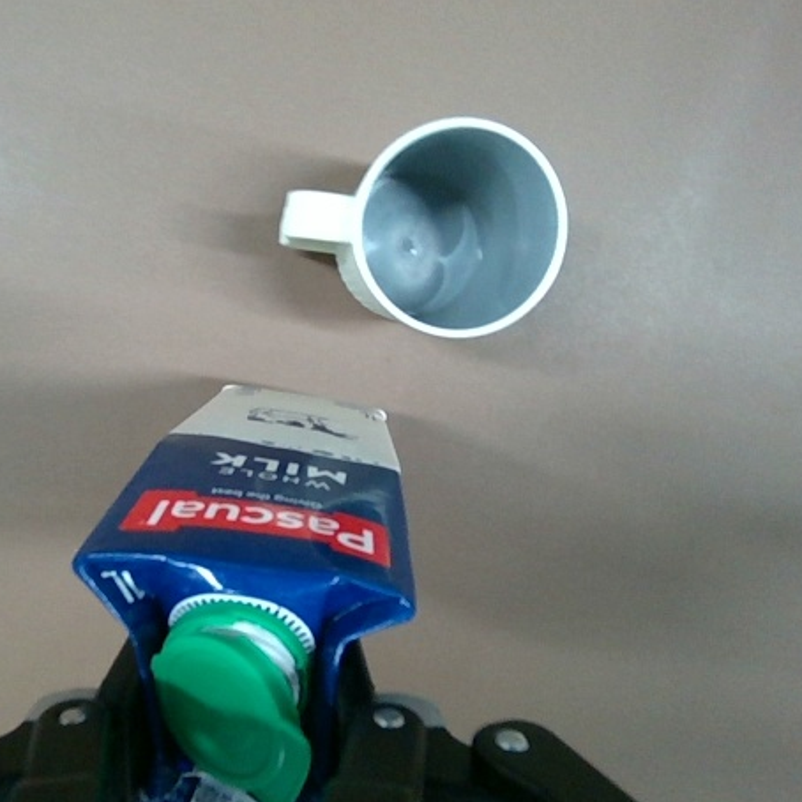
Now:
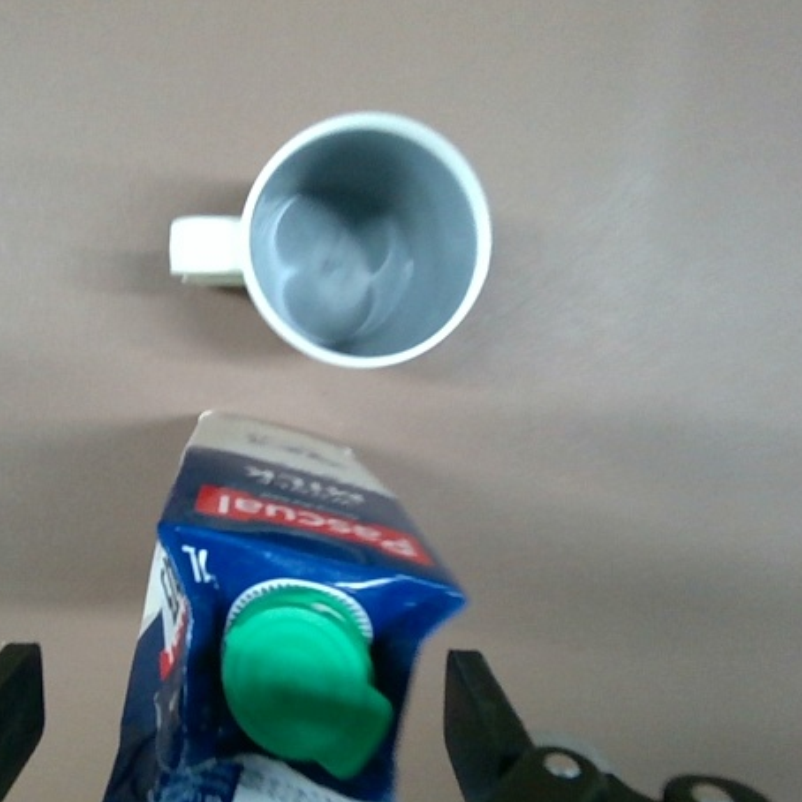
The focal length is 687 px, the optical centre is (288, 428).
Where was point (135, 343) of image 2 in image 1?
[225, 295]
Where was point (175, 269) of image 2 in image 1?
[286, 235]
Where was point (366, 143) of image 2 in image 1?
[468, 143]
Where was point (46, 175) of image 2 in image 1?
[164, 135]
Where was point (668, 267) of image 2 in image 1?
[710, 280]
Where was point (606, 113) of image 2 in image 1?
[674, 133]
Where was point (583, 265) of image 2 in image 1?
[634, 270]
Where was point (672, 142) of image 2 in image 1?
[729, 166]
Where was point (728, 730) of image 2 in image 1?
[704, 697]
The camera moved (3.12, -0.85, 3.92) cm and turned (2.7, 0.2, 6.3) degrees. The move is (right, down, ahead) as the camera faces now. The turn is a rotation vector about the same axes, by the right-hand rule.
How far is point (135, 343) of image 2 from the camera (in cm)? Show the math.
Same point in image 1: (225, 295)
Lens distortion: small
With the camera's turn undone = (225, 295) rotated by (-2.7, -0.2, -6.3) degrees = (211, 336)
Parallax in x = 211 - 135 = 76 px
Pixels from centre = 211 - 288 = -77 px
Depth = (focal length · move right - pixels from centre · move ahead) / parallax = (687 · 3.12 - (-77) · 3.92) / 76 = (2143.44 - (-301.84)) / 76 = 2445.28 / 76 = 32.2 cm
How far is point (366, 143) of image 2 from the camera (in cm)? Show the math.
Same point in image 1: (468, 143)
Lens distortion: small
With the camera's turn undone = (468, 143) rotated by (-2.7, -0.2, -6.3) degrees = (432, 163)
Parallax in x = 432 - 366 = 66 px
Pixels from centre = 432 - 288 = 144 px
Depth = (focal length · move right - pixels from centre · move ahead) / parallax = (687 · 3.12 - 144 · 3.92) / 66 = (2143.44 - 564.48) / 66 = 1578.96 / 66 = 23.9 cm
